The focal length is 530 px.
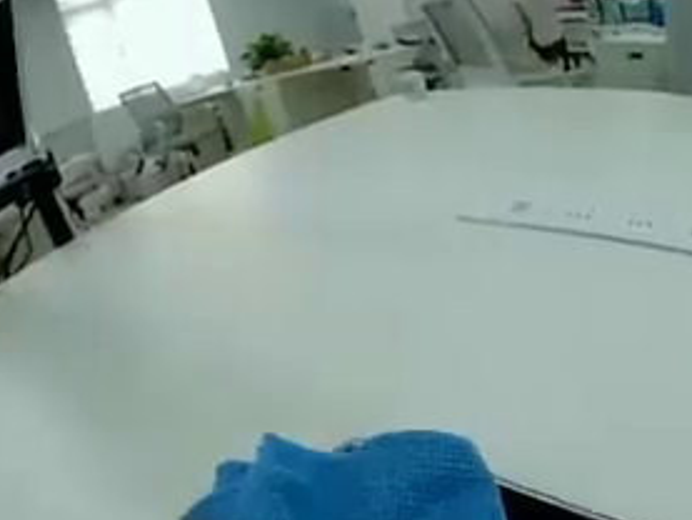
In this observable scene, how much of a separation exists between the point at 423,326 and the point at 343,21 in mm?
6650

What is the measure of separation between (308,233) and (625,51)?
2443 mm

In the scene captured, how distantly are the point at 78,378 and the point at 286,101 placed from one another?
136.71 inches

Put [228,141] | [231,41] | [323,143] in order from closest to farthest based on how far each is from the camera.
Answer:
[323,143] < [228,141] < [231,41]

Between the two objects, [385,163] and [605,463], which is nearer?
[605,463]

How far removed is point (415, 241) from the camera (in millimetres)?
340

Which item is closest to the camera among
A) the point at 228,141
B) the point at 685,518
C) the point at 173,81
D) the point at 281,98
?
the point at 685,518

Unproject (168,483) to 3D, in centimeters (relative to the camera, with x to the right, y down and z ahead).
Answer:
(-6.6, 8.4, 17.7)

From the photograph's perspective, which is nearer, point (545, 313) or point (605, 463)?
point (605, 463)

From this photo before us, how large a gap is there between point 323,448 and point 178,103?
421.8cm

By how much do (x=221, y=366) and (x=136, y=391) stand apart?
4.6cm

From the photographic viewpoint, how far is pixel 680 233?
0.925ft

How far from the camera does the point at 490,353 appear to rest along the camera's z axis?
21.5 centimetres

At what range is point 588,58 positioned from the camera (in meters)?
2.33

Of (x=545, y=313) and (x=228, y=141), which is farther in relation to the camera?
(x=228, y=141)

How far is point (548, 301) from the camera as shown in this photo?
0.801 feet

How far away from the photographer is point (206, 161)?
4.04m

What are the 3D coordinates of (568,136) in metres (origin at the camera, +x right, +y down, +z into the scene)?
(0.243, -0.142, 0.529)

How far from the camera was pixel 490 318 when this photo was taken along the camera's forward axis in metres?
0.24

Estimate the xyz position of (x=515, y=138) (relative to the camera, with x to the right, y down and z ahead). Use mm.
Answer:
(188, -138, 550)

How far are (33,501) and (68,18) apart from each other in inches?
198.87

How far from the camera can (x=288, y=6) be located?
18.462ft

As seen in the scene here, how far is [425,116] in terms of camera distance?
2.519 ft
